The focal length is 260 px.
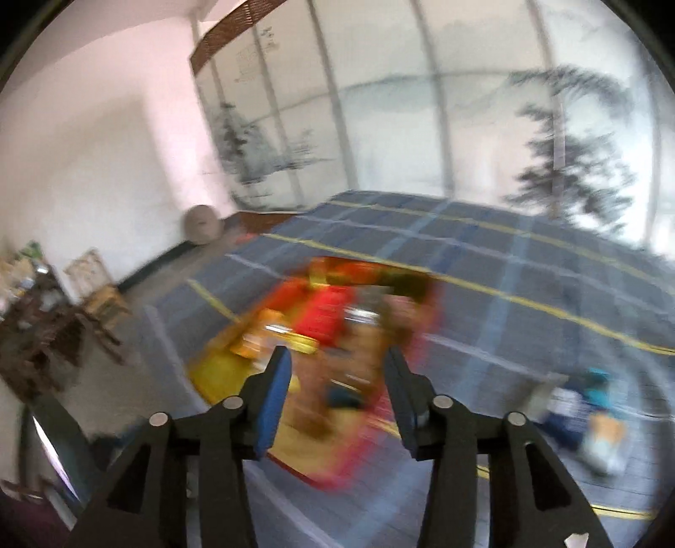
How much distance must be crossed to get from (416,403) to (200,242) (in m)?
3.273

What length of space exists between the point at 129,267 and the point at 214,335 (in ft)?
9.889

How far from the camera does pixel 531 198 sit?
2.515 ft

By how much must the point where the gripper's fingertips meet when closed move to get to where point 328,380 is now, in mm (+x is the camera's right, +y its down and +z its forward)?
(-8, 52, 104)

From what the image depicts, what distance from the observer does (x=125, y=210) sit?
211.6 centimetres

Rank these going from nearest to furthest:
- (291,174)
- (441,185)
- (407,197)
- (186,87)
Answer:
(407,197) < (441,185) < (291,174) < (186,87)

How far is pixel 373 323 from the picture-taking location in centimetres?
27.9

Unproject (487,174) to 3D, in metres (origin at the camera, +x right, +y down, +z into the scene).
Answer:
(0.622, -0.457, 0.863)

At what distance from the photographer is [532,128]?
0.609 metres

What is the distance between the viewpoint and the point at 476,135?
798mm

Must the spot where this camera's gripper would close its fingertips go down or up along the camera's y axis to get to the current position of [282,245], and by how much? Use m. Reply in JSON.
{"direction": "up", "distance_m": 0.128}

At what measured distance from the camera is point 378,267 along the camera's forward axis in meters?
0.341

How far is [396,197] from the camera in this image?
710 millimetres

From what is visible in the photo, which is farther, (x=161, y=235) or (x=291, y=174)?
(x=161, y=235)

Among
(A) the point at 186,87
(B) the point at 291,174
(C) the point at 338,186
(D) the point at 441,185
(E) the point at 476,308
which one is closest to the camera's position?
(E) the point at 476,308

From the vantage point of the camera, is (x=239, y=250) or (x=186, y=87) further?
(x=186, y=87)

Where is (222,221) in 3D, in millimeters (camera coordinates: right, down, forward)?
(-1451, -834, 3042)

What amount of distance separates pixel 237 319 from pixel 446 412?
356 millimetres

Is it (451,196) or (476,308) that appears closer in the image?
(476,308)

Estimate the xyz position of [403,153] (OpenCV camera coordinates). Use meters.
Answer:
(0.311, -0.613, 1.063)

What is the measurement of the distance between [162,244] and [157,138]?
1.301 meters

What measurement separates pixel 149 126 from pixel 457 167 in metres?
3.118

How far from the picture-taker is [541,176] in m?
0.688

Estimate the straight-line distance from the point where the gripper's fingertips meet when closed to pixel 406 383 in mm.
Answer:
47

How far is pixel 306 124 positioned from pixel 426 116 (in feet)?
2.282

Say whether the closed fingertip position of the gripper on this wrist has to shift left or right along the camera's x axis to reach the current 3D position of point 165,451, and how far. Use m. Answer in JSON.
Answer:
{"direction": "left", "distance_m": 0.050}

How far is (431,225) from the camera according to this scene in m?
0.513
